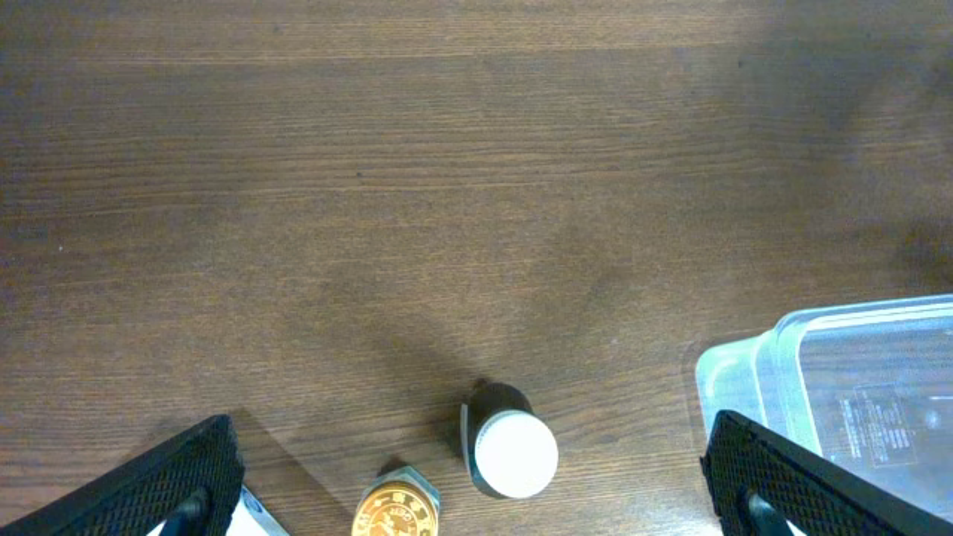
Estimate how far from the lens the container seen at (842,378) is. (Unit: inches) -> The container seen at (842,378) has a depth from the camera of 12.1 inches.
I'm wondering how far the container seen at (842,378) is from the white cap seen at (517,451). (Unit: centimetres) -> The distance of the white cap seen at (517,451) from the container seen at (842,378) is about 25.5 centimetres.
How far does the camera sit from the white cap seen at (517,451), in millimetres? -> From where the picture was taken, the white cap seen at (517,451) is about 179 millimetres away.
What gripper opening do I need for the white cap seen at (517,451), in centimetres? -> The span of the white cap seen at (517,451) from edge to edge is 3.2 centimetres.
